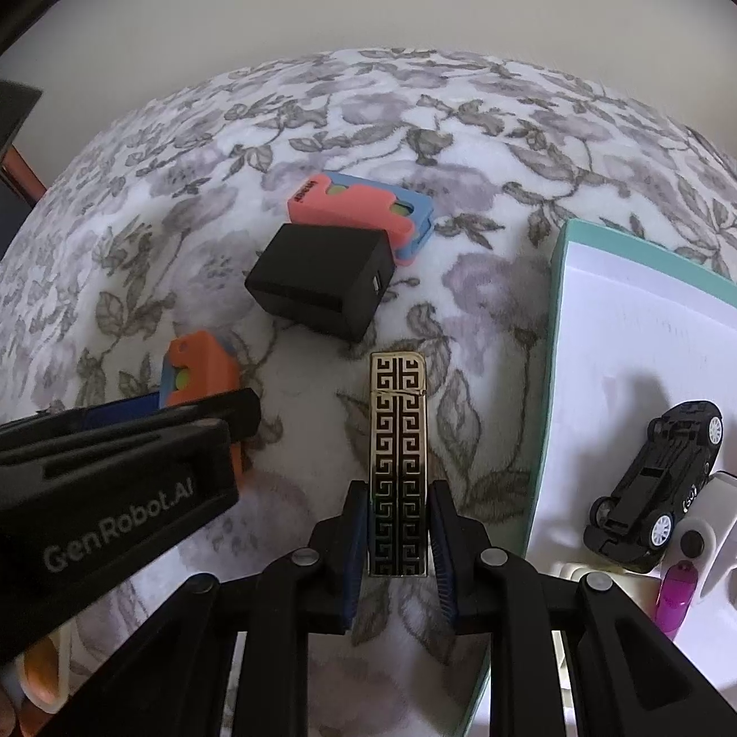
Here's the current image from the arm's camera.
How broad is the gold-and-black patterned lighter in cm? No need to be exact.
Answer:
2
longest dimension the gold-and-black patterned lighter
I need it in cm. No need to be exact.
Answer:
8
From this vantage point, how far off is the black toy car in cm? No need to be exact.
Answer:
9
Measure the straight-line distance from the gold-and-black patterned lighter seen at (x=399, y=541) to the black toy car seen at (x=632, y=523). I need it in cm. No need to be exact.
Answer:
8
